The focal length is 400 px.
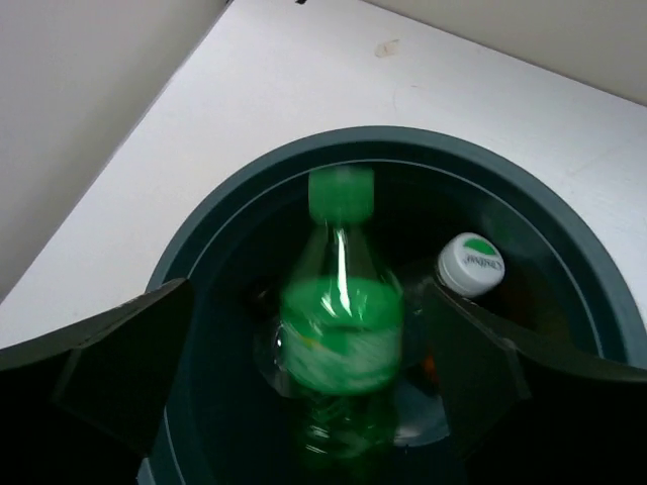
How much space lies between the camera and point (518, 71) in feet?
1.466

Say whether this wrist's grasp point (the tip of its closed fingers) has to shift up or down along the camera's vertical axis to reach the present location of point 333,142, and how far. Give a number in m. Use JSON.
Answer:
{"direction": "up", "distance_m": 0.071}

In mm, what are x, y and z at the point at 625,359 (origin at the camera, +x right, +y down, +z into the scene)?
(111, 41, 144)

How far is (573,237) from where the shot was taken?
161 mm

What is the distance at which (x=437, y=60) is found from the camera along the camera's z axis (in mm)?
479

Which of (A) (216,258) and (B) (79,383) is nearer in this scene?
(B) (79,383)

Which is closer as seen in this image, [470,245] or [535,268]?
[535,268]

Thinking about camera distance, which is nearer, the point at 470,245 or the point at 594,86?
the point at 470,245

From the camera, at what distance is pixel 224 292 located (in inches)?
11.02

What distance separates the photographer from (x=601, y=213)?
384 mm

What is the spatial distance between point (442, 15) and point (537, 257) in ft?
1.308

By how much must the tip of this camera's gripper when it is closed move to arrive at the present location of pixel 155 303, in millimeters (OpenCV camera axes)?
(-45, 0, -31)

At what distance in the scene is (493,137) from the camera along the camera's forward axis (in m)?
0.434

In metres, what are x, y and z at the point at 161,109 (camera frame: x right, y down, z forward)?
(-0.244, -0.208, 0.589)

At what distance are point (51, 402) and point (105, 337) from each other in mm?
20

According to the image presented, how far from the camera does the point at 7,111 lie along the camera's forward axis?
47.0cm

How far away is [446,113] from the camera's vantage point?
45.7 cm

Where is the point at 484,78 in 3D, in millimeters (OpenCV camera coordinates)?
(187, -198, 456)

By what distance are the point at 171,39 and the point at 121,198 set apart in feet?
0.831

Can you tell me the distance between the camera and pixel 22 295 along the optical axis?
56.9cm

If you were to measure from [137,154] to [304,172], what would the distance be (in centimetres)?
45.2

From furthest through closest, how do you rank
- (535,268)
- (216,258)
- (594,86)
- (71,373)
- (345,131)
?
(594,86), (216,258), (345,131), (535,268), (71,373)

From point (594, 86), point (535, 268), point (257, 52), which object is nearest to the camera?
point (535, 268)

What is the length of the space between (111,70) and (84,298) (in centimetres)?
31.9

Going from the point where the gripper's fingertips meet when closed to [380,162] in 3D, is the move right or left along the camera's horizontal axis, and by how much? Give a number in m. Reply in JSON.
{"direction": "right", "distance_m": 0.037}

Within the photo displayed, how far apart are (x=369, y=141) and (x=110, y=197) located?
0.500m

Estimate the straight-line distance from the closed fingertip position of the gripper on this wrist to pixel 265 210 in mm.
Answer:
111
